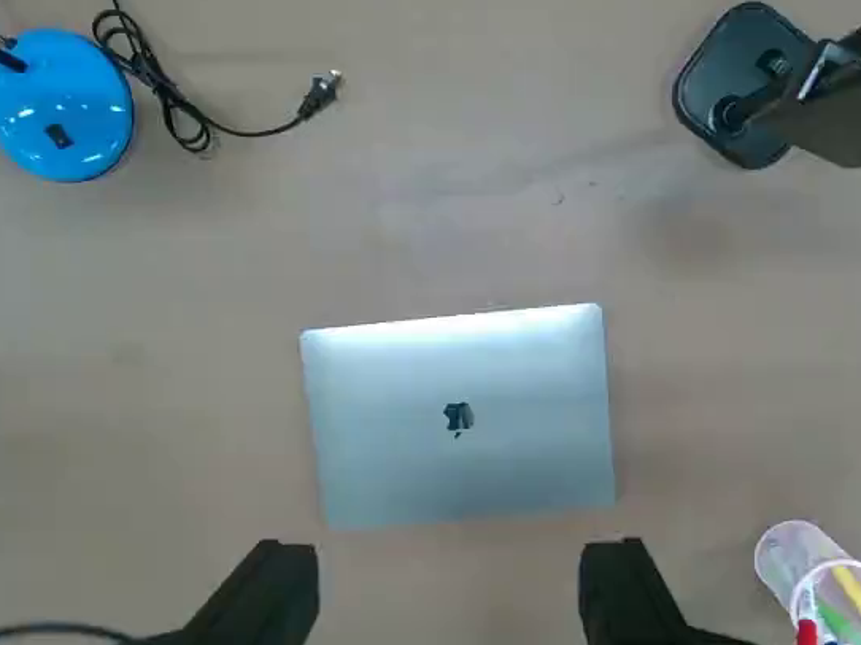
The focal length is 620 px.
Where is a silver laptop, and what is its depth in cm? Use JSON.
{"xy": [458, 417], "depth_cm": 62.8}
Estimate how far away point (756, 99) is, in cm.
49.0
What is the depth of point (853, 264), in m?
0.608
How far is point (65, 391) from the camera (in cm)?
63.8
